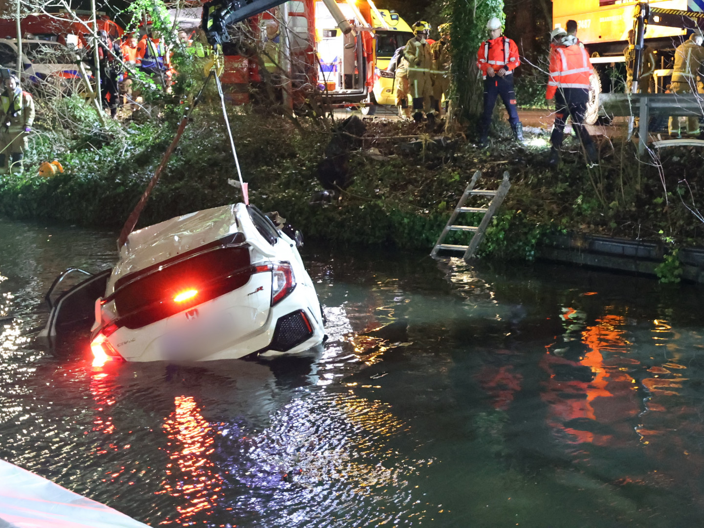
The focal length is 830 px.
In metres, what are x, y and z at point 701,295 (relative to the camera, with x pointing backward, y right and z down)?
(-9.69, 4.03, 0.36)

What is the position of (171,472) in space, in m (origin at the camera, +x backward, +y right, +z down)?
(-5.18, -1.13, 1.30)

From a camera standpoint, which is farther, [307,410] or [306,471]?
[307,410]

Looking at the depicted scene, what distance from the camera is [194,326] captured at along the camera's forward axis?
21.6ft

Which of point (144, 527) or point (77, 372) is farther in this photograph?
point (77, 372)

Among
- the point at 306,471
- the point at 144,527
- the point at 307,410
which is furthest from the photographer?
the point at 307,410

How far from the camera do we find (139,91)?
20.5 m

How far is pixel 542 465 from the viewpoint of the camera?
5105 mm

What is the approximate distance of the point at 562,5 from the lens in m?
20.9

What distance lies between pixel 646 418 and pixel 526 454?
1.11 meters

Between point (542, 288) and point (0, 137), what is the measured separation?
1382cm

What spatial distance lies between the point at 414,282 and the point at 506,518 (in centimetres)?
645

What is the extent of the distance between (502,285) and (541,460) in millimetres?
5454

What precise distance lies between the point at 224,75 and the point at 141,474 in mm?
14325

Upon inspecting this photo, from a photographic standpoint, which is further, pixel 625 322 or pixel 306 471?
pixel 625 322

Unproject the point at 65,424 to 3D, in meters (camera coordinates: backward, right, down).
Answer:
(-6.04, -2.09, 1.17)

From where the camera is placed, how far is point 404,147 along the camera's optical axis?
14567mm

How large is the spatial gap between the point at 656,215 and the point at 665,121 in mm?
1769

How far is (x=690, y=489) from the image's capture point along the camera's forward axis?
4712 mm

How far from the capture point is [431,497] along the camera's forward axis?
4.71 meters

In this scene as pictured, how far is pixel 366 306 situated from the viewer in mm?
9560

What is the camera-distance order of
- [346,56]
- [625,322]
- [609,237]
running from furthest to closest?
[346,56]
[609,237]
[625,322]

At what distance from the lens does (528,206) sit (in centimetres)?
1210
